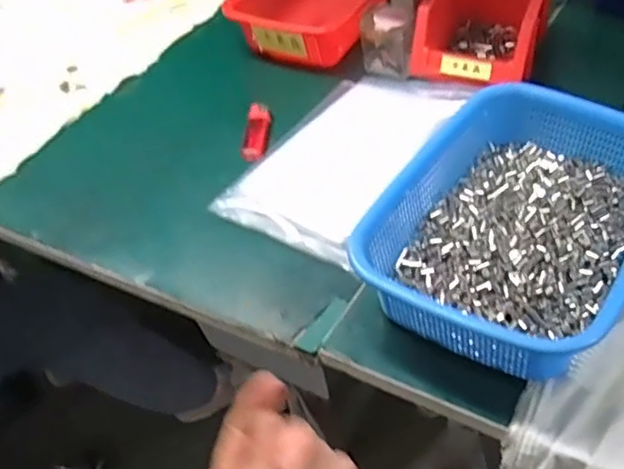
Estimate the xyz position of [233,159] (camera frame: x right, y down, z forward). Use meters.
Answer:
(-0.073, -0.072, 0.668)

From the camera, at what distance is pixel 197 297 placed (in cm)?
54.5

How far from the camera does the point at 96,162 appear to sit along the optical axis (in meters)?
0.695

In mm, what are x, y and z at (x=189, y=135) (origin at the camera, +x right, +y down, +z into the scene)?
(-121, -99, 707)

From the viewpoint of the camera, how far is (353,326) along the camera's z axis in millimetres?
492

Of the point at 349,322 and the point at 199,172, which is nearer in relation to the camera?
the point at 349,322

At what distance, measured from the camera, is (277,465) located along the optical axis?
0.301 metres

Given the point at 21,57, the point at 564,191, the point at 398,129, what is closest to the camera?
the point at 564,191

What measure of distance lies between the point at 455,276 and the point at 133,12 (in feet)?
2.090

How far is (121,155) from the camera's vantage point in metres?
0.694

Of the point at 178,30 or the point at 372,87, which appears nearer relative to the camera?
the point at 372,87

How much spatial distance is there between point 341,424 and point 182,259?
0.446 m

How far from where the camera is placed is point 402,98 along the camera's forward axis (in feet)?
2.242

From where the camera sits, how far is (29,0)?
37.89 inches

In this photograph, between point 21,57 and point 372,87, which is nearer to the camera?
point 372,87

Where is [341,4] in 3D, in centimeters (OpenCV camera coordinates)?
(5.1, -31.1, 90.5)

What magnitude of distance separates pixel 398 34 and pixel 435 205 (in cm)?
25.9

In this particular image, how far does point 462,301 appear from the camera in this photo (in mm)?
463

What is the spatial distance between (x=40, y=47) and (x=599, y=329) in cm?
77.3

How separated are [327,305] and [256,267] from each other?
7.9 cm

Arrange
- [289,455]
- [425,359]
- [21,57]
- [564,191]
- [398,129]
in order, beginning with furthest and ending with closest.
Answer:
[21,57]
[398,129]
[564,191]
[425,359]
[289,455]

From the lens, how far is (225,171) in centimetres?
65.6

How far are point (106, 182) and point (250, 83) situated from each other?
0.208m
